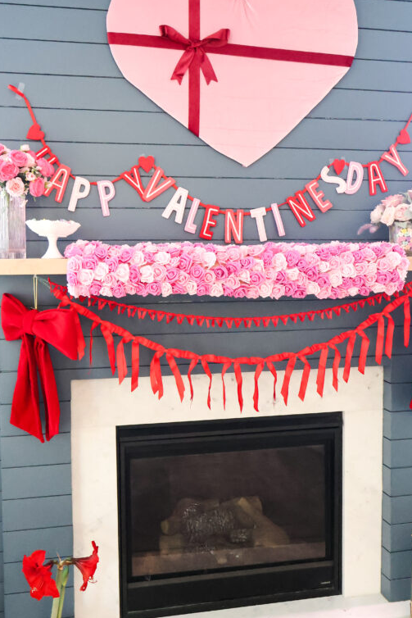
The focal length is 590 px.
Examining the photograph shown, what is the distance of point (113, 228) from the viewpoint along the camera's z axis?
2.08m

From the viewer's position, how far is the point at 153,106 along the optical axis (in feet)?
6.83

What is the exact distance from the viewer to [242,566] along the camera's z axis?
93.6 inches

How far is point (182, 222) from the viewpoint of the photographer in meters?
2.12

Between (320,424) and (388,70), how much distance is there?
1.39m

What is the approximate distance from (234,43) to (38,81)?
2.30 feet

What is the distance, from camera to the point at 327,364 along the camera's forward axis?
230cm

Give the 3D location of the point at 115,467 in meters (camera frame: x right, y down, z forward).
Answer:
(-0.33, 0.58, 2.20)

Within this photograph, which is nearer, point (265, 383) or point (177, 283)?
point (177, 283)

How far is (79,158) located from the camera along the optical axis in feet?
6.72

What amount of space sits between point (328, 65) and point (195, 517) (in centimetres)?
181

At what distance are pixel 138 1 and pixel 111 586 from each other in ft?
6.88

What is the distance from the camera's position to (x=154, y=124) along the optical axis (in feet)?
6.84

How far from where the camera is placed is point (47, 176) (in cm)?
199

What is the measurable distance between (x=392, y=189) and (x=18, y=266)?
1398 millimetres

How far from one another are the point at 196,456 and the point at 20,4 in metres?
1.72

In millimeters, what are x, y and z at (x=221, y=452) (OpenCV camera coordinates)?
(61, 552, 2311)

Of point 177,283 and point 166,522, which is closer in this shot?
point 177,283

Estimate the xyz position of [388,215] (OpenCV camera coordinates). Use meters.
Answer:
(0.66, -0.33, 2.10)

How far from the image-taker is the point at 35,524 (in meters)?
2.12
